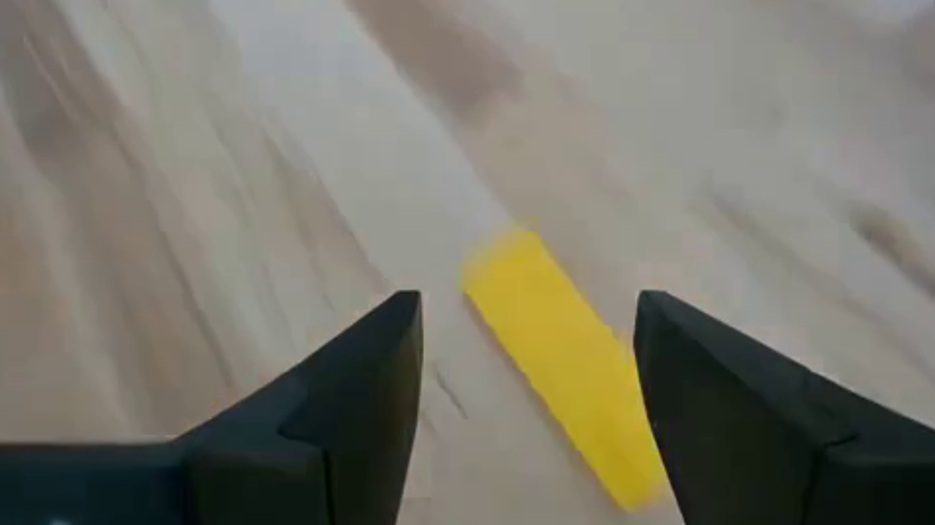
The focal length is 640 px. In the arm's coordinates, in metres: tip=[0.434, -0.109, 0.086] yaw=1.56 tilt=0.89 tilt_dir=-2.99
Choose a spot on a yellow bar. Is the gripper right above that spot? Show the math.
Yellow bar: pixel (563, 363)
Where the gripper would land: (566, 422)
Error right in the picture ≈ 0.000 m
Error up in the picture ≈ 0.017 m
Picture right, in the arm's axes = (cos(yaw), sin(yaw)) = (cos(1.56), sin(1.56)) = (0.011, 1.000)
Picture up, in the arm's axes = (-sin(yaw), cos(yaw)) = (-1.000, 0.011)
Move = error right · picture right + error up · picture up = 0.000 · (0.011, 1.000) + 0.017 · (-1.000, 0.011) = (-0.017, 0.000) m
New position = tip + move = (0.434, -0.109) + (-0.017, 0.000) = (0.417, -0.109) m
Length of the move = √((-0.017)² + 0.000²) = 0.017 m
Lined up (within 0.02 m)? 0.017 < 0.02, so yes
